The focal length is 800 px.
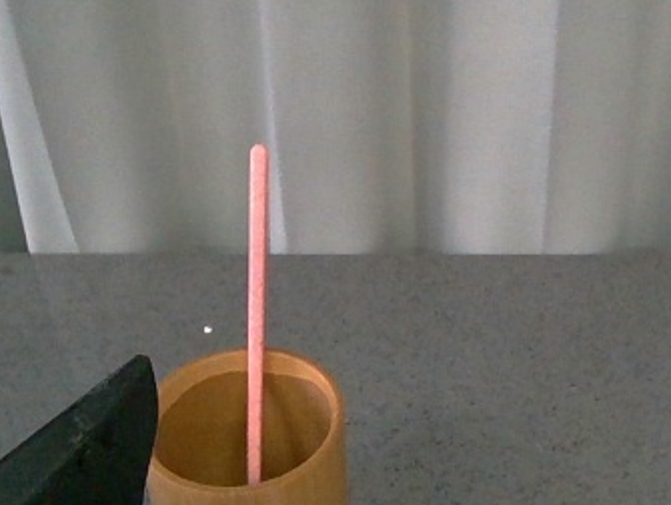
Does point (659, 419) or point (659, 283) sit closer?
point (659, 419)

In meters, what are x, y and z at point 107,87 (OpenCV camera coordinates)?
(-0.168, -0.123, 0.600)

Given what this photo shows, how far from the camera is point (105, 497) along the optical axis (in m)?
0.088

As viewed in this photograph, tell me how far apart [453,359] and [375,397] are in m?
0.064

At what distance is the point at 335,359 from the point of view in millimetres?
555

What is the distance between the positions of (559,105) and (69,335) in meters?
0.393

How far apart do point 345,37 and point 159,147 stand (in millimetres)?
188

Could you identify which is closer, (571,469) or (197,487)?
(197,487)

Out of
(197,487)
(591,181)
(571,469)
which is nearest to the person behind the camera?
(197,487)

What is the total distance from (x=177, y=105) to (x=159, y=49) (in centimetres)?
4.9

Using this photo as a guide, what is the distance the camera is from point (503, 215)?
2.076 ft

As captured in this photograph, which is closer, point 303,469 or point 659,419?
point 303,469

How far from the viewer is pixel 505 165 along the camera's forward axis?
0.606 m

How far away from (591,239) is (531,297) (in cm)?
9.5

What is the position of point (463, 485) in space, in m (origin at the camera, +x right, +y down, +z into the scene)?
(0.073, 0.132, 0.456)

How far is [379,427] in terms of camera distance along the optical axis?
0.498 m

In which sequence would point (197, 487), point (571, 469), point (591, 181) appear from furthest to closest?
point (591, 181), point (571, 469), point (197, 487)

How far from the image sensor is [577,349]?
0.546m

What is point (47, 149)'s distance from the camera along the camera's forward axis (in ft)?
2.037

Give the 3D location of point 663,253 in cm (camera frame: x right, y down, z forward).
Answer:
(26.9, 0.1, 63.4)

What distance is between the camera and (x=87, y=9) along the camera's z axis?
56.1 centimetres

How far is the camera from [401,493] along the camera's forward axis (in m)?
0.454

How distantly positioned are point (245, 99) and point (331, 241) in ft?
0.441
